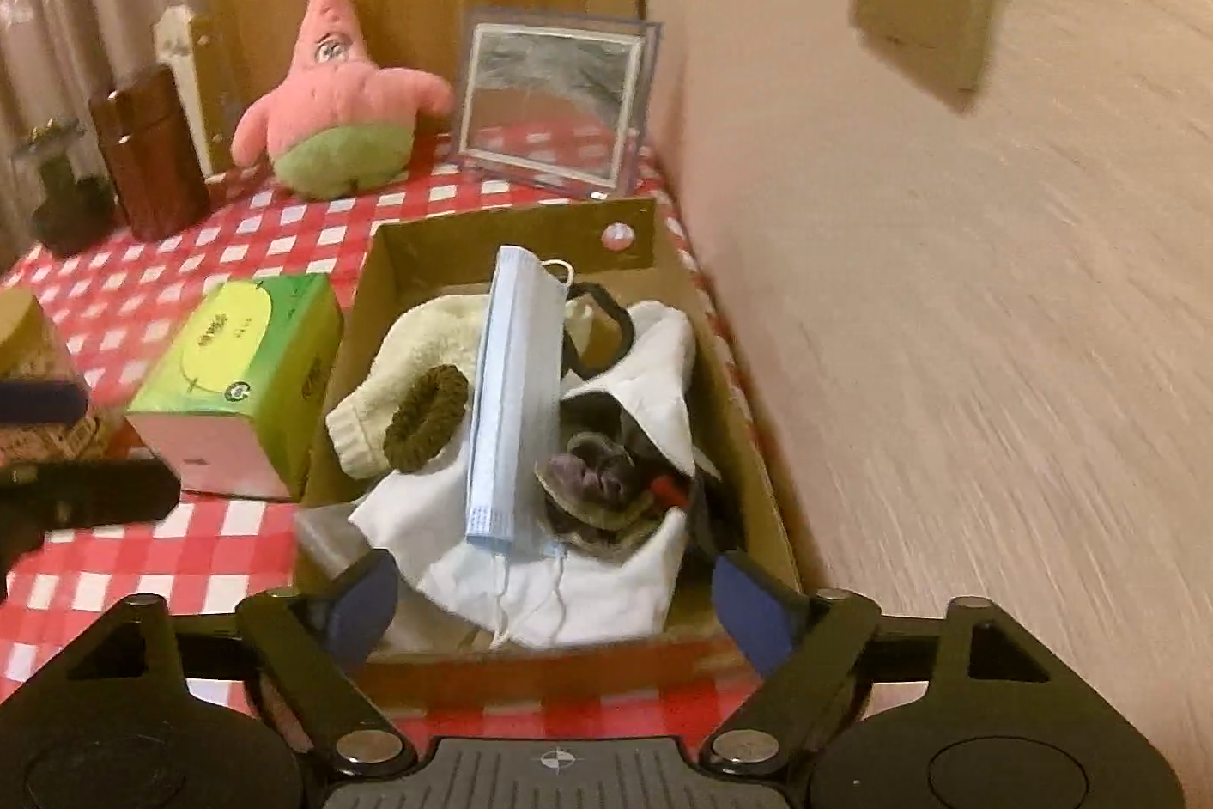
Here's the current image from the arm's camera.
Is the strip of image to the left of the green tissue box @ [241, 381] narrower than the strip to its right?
yes

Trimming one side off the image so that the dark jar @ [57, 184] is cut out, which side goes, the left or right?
left

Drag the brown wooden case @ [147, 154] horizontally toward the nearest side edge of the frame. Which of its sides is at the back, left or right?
right

